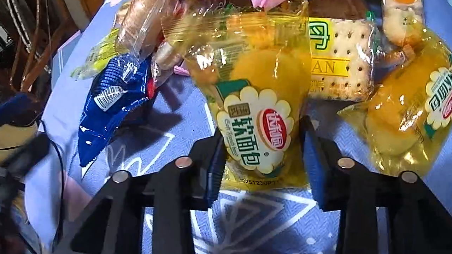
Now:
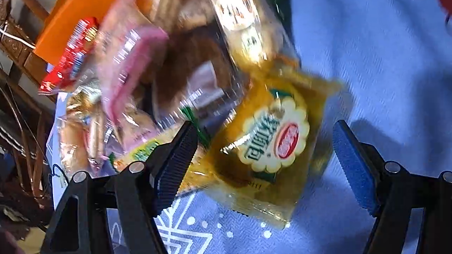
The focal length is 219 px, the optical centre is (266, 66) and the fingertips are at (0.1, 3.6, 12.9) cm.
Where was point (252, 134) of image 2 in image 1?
[439, 84]
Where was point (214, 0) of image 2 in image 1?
out of view
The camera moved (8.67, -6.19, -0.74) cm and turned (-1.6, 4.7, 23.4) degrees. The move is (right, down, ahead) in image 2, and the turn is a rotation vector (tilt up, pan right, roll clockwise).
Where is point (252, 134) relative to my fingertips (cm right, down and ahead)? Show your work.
Match in image 1: (439, 84)
Lens distortion: too large to triangulate
Depth by eye ~ 10.3 cm
Right of the camera = (x - centre x) * depth / focal length = (252 - 266) * 10.3 / 219 = -0.7 cm
Down from the camera = (y - centre y) * depth / focal length = (134 - 66) * 10.3 / 219 = 3.2 cm
From the fingertips = (right, down, depth) - fingertips = (-0.7, 3.2, 10.3) - (0.1, 3.6, 12.9) = (-0.8, -0.4, -2.6) cm
Between the fingers? yes
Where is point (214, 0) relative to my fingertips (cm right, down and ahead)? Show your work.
Match in image 1: out of view, so can't triangulate
Depth by eye ~ 16.6 cm
Right of the camera ~ -4.1 cm
Down from the camera ~ -5.3 cm
From the fingertips = (right, down, depth) - fingertips = (-4.1, -5.3, 16.6) - (0.1, 3.6, 12.9) = (-4.2, -8.9, 3.7) cm
Between the fingers? no
